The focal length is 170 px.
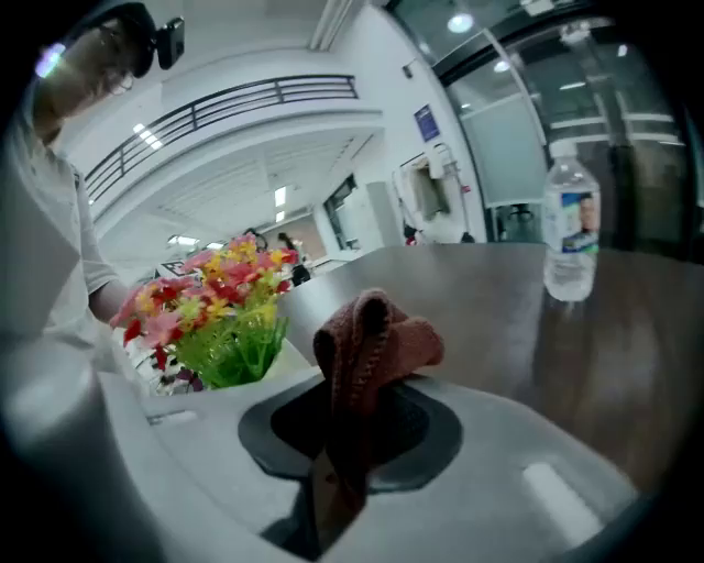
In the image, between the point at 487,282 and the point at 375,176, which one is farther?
the point at 375,176

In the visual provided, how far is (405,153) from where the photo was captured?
198.1 cm

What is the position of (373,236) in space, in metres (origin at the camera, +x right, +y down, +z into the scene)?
(0.373, -0.847, 3.054)

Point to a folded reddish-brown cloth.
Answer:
(369,330)

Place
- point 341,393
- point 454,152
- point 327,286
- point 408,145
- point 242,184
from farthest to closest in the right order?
point 242,184 > point 408,145 > point 454,152 > point 327,286 > point 341,393

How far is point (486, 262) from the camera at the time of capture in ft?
1.02

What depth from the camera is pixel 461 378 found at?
0.426 ft

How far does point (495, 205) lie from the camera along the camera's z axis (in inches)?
62.34

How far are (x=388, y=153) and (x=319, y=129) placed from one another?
1122 mm

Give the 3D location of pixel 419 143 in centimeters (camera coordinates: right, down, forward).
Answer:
(86.2, -181.2, 172.2)

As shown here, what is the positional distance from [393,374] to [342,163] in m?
4.25

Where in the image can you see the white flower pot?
(281,357)

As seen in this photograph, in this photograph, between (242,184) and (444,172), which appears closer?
(444,172)

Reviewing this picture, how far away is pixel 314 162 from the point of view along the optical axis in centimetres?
301.9

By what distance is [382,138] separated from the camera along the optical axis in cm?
214.0

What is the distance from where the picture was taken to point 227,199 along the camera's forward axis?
275.2 cm

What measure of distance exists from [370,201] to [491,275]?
275.2 cm

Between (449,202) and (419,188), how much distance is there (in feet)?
1.48

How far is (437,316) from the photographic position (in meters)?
0.23
